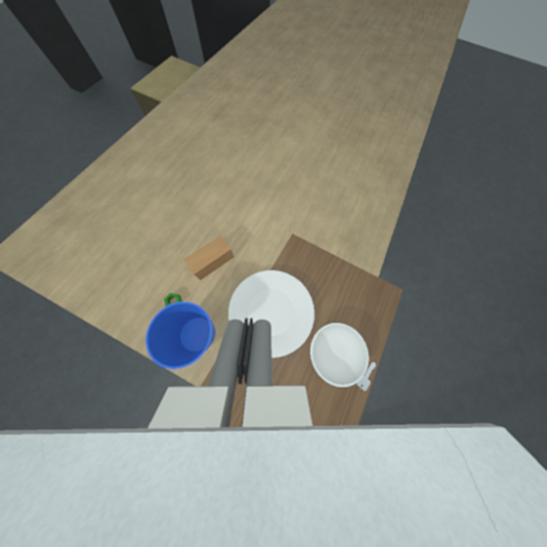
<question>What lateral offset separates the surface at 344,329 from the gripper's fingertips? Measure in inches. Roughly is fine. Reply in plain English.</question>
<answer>Just about 6 inches to the right.</answer>
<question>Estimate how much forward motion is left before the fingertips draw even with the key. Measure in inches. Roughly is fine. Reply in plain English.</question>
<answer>Looks like 5 inches.</answer>
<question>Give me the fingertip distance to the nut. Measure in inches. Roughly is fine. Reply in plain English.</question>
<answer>The fingertips are 12 inches from the nut.</answer>
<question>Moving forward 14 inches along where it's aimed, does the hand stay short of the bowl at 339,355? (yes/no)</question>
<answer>No.</answer>
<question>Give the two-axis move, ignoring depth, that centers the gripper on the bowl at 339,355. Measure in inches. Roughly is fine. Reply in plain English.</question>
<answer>Correction is 5 inches to the right and 8 inches down.</answer>
